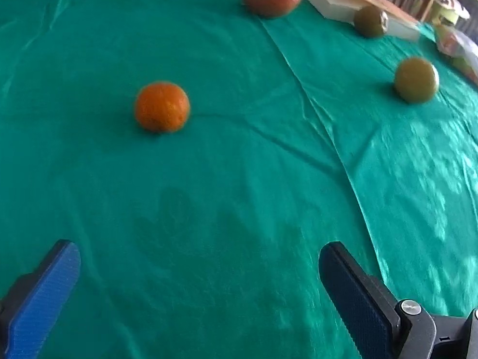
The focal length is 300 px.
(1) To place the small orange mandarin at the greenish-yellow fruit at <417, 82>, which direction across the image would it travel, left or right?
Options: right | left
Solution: right
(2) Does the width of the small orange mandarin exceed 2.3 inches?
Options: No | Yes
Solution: No
